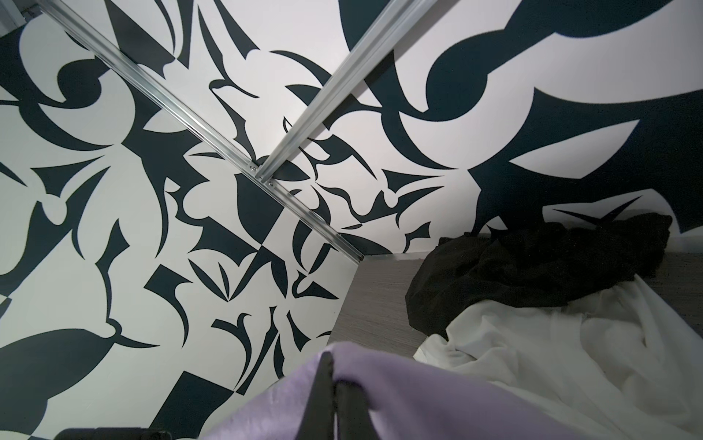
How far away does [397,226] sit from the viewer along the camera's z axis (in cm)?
61.7

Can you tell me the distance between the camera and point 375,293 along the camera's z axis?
66.2 centimetres

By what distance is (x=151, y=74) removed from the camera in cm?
57.9

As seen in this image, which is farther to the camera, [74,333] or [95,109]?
[95,109]

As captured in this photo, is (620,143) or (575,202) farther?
(575,202)

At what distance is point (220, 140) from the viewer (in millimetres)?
660

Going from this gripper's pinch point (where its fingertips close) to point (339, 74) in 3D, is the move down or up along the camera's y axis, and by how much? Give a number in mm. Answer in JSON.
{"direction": "up", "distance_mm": 231}

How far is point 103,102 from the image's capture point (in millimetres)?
562

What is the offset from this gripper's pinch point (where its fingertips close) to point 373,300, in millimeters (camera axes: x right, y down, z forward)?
(97, 142, 559)

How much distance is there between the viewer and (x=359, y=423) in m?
0.062

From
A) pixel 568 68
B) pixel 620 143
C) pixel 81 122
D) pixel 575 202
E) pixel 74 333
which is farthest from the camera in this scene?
pixel 81 122

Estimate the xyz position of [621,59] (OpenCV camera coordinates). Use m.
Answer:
(0.260, -0.139, 0.226)

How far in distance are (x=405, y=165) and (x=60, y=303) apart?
0.713 m

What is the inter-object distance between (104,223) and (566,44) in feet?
2.619

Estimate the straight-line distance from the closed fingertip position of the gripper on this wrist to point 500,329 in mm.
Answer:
305

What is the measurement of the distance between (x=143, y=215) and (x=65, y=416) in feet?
1.257

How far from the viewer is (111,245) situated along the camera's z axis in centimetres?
53.6

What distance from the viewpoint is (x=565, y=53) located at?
0.239 m

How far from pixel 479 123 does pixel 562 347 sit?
0.883ft

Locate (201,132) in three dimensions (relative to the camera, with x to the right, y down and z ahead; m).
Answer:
(-0.353, -0.220, 0.645)

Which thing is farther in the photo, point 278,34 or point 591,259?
point 278,34

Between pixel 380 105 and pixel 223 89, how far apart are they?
1.108ft

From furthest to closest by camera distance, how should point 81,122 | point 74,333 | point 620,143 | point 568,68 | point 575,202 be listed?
1. point 81,122
2. point 74,333
3. point 575,202
4. point 620,143
5. point 568,68

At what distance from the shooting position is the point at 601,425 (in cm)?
23.1

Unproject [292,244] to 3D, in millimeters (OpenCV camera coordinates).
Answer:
(-137, 63, 757)

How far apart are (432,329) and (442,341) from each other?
3.6 centimetres

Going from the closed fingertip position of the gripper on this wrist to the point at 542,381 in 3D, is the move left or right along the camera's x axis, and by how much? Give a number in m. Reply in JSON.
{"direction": "right", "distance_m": 0.226}
